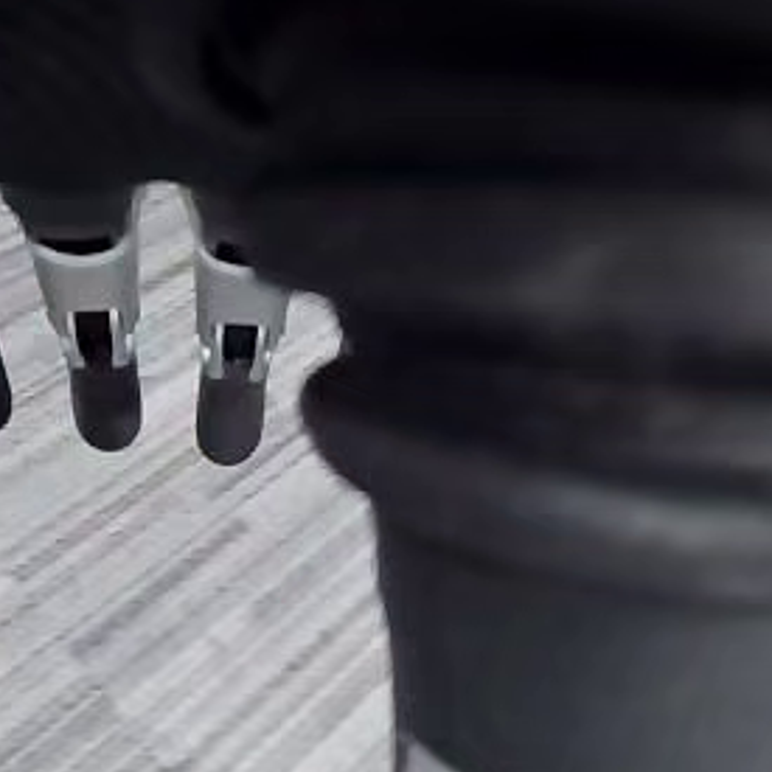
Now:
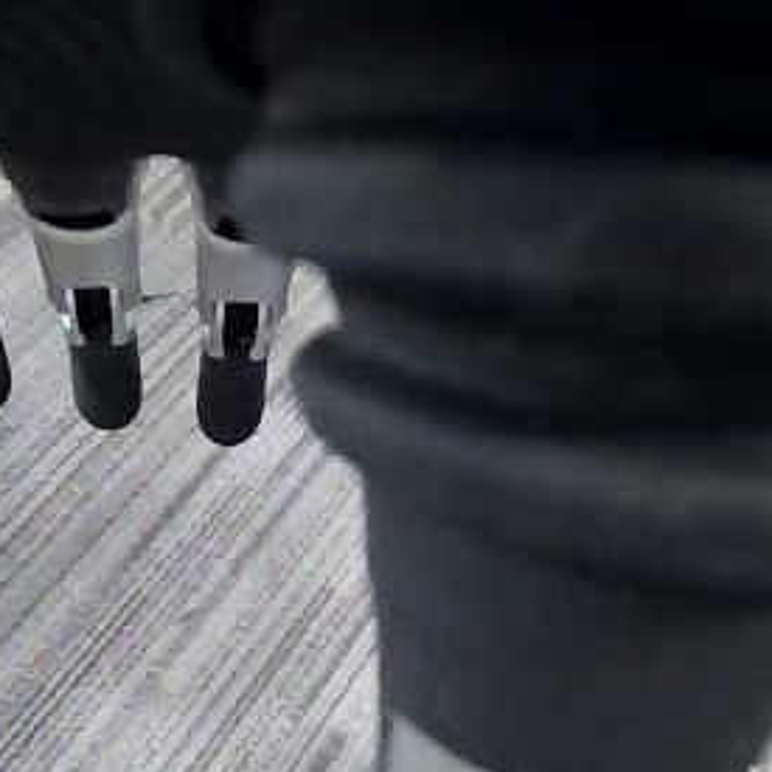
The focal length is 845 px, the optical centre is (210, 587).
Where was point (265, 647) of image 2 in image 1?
hidden
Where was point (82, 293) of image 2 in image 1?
on the gripper
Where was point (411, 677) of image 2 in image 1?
on the gripper
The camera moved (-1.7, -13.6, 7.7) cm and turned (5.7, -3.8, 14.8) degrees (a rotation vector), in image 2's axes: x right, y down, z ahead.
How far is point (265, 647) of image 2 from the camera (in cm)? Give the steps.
Same point in image 1: hidden, so can't triangulate
Estimated depth ≈ 61.2 cm
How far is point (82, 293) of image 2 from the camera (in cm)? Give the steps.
Same point in image 1: it moves with the camera, so can't triangulate
Estimated depth ≈ 16.0 cm
